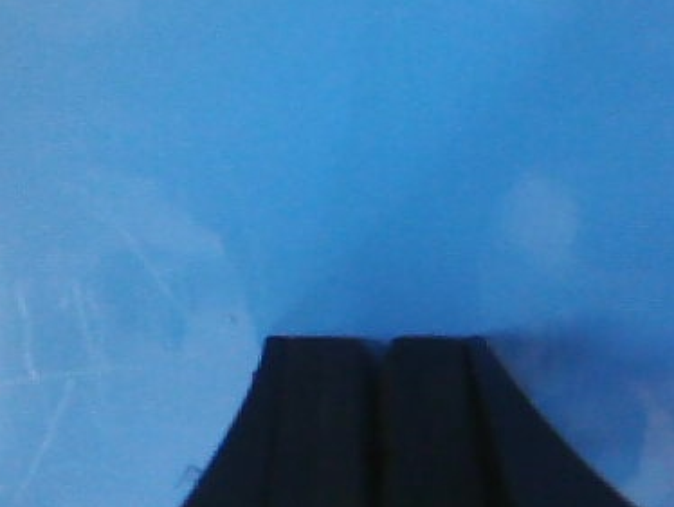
**The spot at pixel [224, 8] and the spot at pixel [197, 444]: distance, in mm? No need to be exact. Number only.**
59

**From this vantage point, how far off is the spot at pixel [240, 435], in mm? No need to be exact. Number only.**
94

**does the spot at pixel [379, 55] exceed 50 millimeters in distance from the camera
Reply YES or NO.**
YES.

**Along the viewing direction, how far away is the spot at pixel [226, 100], in mm? No need to be exact. Number only.**
112

**For this image, determine the depth of the spot at pixel [451, 145]. Answer in mm. No need to be exact. Number only.**
112

**How far does the spot at pixel [197, 444] lie from the point of view of this shot, in mm? No need to be exact. Number only.**
126

